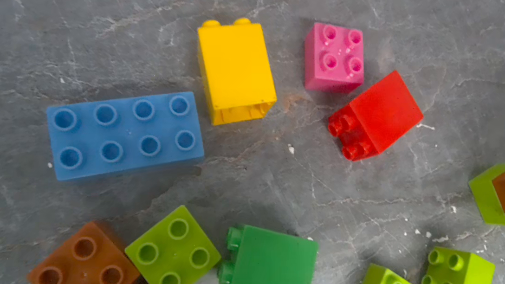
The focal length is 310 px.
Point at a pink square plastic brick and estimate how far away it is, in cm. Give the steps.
Location: (334, 45)
Edges: (305, 58), (363, 58)
Apparent size = 363 - 305 = 58 px
Actual size ≈ 3.5 cm
Distance from the camera = focal length * actual size / apparent size = 310 * 3.5 / 58 = 18.7 cm
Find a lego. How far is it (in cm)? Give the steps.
Location: (266, 275)
Edges: (229, 260), (313, 276)
Apparent size = sqrt((313 - 229)^2 + (276 - 260)^2) = 86 px
Actual size ≈ 4.1 cm
Distance from the camera = focal length * actual size / apparent size = 310 * 4.1 / 86 = 14.8 cm
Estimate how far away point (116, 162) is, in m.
0.14
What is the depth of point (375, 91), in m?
0.18
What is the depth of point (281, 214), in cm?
18.5
